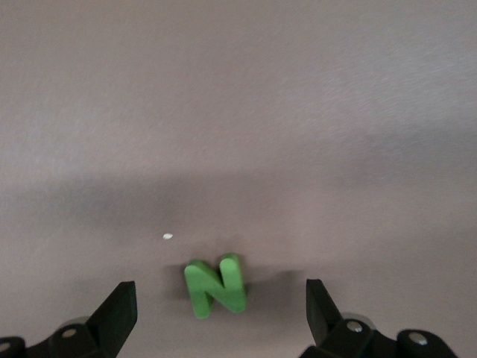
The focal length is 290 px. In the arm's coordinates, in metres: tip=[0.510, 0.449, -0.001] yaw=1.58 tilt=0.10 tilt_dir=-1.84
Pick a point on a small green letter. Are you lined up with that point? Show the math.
Small green letter: pixel (206, 286)
Where the gripper would land: (221, 285)
Gap right in the image ≈ -0.008 m
Gap up in the image ≈ -0.001 m
Image right, in the arm's axes = (cos(yaw), sin(yaw)) = (cos(1.58), sin(1.58)) = (-0.009, 1.000)
Image up, in the arm's axes = (-sin(yaw), cos(yaw)) = (-1.000, -0.009)
Move = gap right × image right + gap up × image up = -0.008 × (-0.009, 1.000) + (-0.001) × (-1.000, -0.009) = (0.001, -0.008) m
Goal = tip + move = (0.510, 0.449) + (0.001, -0.008) = (0.511, 0.441) m
Length of the move = √(0.001² + (-0.008)²) = 0.008 m
Lined up (within 0.02 m)? 0.008 < 0.02, so yes
